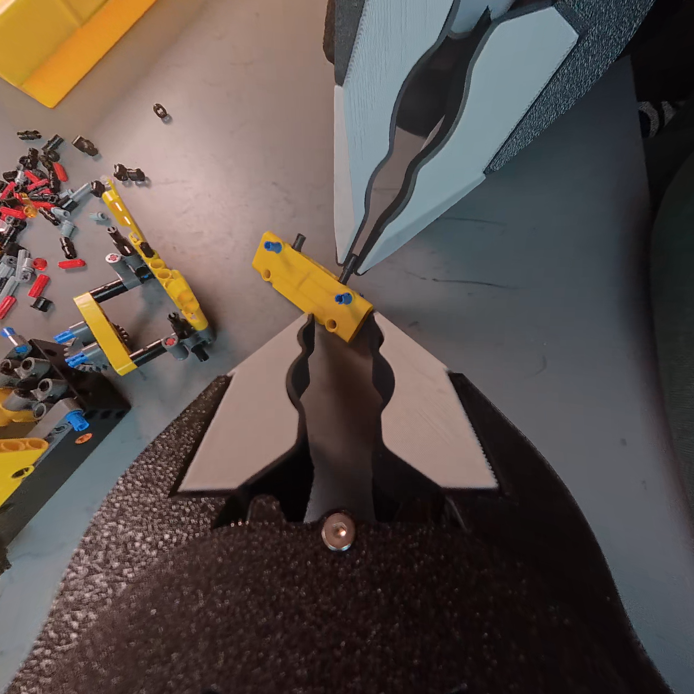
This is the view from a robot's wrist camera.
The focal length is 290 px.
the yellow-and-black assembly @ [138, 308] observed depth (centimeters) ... 17.7
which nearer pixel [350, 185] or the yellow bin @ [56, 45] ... pixel [350, 185]
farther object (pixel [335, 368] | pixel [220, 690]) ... pixel [335, 368]
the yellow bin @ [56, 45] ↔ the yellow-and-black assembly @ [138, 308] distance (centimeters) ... 20.2
